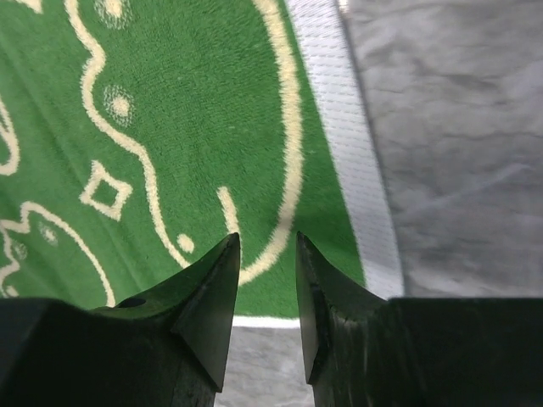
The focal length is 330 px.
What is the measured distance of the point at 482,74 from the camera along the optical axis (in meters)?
0.109

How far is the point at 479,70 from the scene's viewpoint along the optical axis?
0.109 m

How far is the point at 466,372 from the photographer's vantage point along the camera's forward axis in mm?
30

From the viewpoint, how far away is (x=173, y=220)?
0.624 feet

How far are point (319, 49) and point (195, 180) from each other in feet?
0.290

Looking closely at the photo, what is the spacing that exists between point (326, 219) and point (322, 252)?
0.019m

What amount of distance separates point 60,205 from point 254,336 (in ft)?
0.497

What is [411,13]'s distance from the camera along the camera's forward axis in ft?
0.359

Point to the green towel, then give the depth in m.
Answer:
[170, 101], 0.158 m

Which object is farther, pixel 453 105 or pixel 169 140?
pixel 169 140

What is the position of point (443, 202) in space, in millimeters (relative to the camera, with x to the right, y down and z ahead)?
(66, 0, 132)

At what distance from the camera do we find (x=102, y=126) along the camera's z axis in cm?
17.7

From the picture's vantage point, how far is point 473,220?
0.131 meters

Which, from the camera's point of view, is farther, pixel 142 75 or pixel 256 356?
pixel 256 356

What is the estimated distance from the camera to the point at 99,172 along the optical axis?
19.1cm

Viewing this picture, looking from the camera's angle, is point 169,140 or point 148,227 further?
point 148,227

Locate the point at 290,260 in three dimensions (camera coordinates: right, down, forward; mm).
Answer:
(6, 31, 173)

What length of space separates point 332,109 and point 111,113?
115 millimetres
